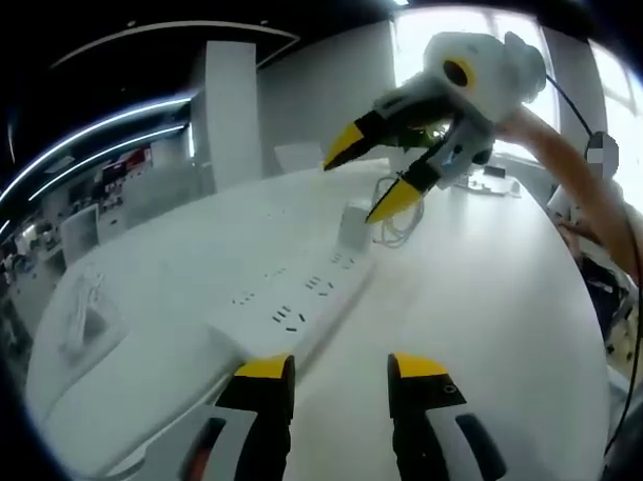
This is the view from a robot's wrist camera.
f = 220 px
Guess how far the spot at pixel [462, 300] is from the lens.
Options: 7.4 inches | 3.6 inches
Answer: 7.4 inches
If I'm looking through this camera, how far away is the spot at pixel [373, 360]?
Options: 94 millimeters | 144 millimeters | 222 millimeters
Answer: 144 millimeters
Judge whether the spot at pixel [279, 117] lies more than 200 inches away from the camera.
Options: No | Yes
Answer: No
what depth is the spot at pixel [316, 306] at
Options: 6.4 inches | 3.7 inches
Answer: 6.4 inches
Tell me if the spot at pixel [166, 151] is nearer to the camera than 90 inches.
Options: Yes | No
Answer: No
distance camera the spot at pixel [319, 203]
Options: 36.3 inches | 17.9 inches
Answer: 17.9 inches
